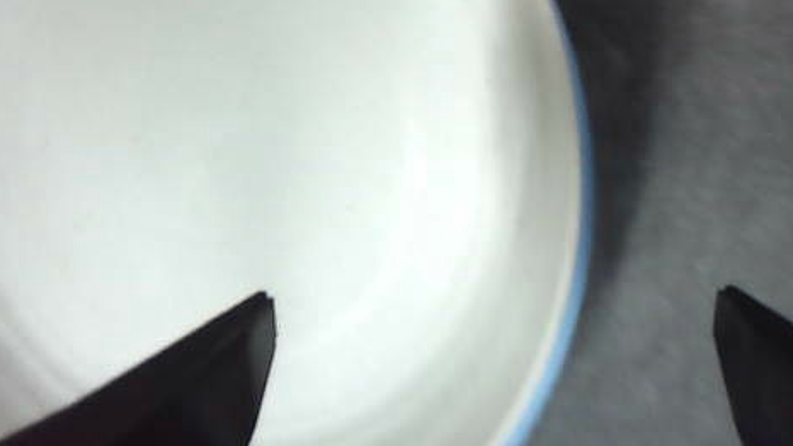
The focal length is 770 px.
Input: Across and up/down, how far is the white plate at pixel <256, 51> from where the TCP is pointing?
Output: 63 mm left / 19 mm up
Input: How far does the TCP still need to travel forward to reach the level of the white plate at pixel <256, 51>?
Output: 90 mm
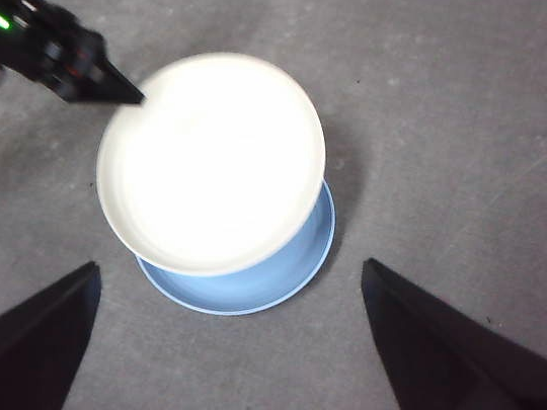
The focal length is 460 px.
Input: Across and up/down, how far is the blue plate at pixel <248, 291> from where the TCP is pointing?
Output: 16 mm right / 188 mm down
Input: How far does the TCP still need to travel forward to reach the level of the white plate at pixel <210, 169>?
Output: 259 mm
